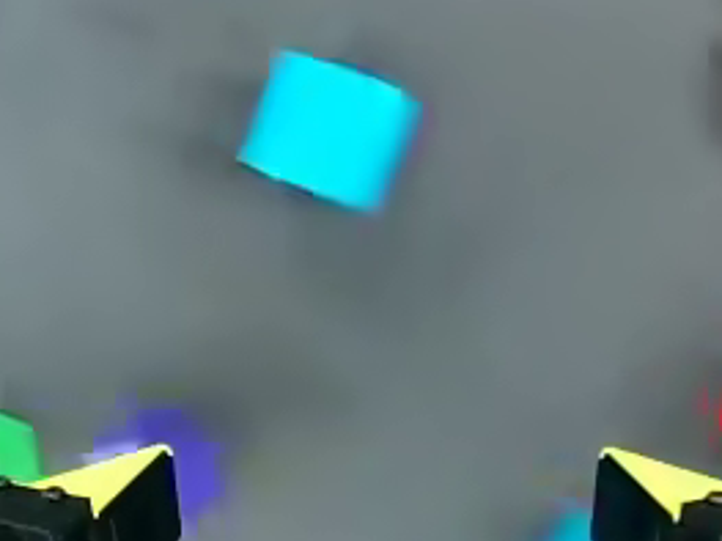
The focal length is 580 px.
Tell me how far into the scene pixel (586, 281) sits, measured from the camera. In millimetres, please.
156 mm
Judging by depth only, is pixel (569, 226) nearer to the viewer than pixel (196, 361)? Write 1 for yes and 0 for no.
1
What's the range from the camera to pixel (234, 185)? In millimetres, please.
171 mm
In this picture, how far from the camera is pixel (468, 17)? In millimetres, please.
152 mm
